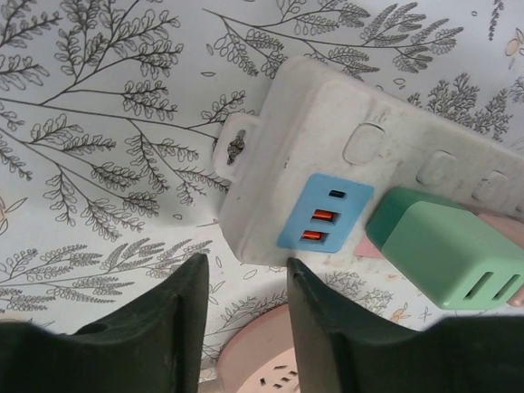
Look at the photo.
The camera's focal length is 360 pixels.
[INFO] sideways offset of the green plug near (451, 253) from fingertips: right 65 millimetres
